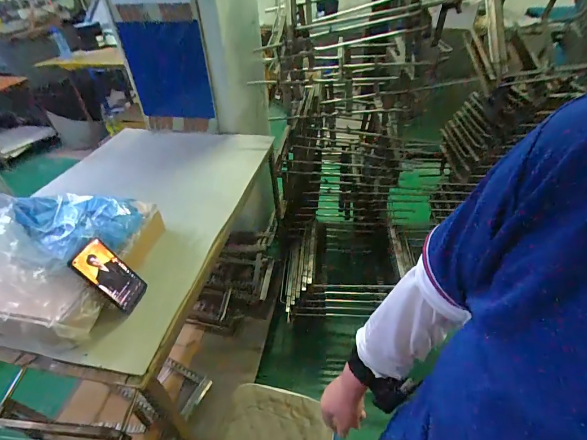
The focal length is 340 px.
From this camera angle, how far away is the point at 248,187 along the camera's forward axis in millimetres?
1477

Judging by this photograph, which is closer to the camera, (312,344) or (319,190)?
(312,344)

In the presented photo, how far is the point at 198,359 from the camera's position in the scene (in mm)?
1314

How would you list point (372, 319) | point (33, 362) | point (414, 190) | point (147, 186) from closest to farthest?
point (372, 319)
point (33, 362)
point (147, 186)
point (414, 190)

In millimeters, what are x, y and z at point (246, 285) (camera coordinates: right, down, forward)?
(-216, 305, 1555)

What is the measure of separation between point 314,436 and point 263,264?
0.881 metres

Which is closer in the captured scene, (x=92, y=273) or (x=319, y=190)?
(x=92, y=273)

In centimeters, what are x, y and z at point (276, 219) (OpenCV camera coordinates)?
(-8.5, -0.1, 172.2)

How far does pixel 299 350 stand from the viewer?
1.448m

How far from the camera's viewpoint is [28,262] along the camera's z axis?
0.569m

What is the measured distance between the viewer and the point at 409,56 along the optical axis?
4.462ft

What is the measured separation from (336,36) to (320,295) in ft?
3.462

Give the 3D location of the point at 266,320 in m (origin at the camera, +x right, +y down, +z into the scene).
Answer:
(-0.119, 0.446, 1.494)

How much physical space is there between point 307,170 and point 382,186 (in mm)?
374

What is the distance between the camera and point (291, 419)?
87.0cm

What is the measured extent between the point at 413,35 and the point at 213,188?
101.8cm

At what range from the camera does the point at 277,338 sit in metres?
1.443

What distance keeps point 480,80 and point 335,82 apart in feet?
2.046

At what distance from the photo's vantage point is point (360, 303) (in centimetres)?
137.7

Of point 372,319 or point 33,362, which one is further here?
point 33,362

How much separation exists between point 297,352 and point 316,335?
4.30 inches

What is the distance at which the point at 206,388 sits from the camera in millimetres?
1255

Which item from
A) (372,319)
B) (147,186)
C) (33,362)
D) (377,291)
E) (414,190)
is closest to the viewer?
(372,319)
